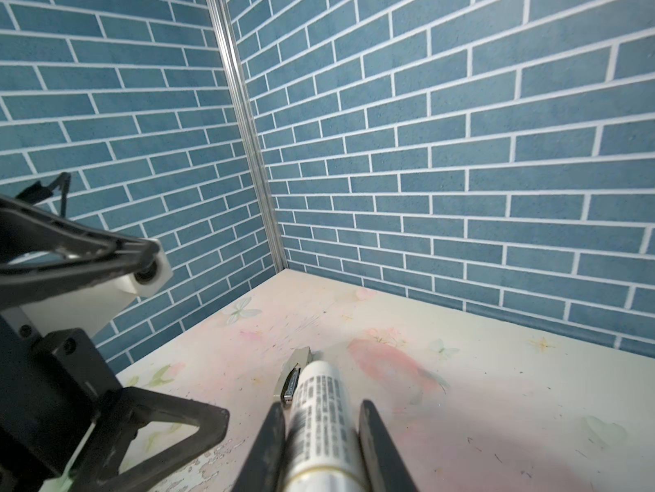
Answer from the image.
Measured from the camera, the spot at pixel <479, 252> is 20 in away.
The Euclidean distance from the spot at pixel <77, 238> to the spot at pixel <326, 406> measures 4 in.
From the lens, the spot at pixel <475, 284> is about 21 in away.
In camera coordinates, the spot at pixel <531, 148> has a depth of 16 in.
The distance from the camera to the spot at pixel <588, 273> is 17 in.
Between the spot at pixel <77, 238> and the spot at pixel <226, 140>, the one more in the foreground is the spot at pixel <77, 238>.
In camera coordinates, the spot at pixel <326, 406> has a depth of 3 in.
